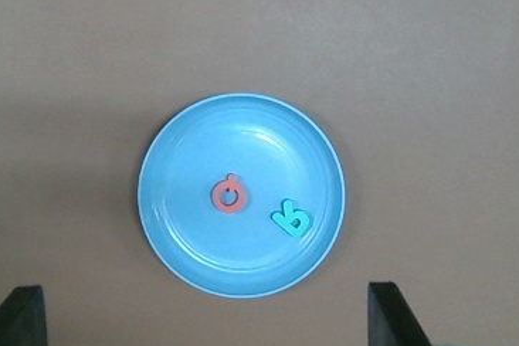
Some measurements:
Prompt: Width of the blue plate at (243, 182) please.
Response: From the image, the width of the blue plate at (243, 182) is estimated at 19.6 cm.

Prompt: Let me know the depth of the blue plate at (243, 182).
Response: The distance from the camera to the blue plate at (243, 182) is 53.9 cm.

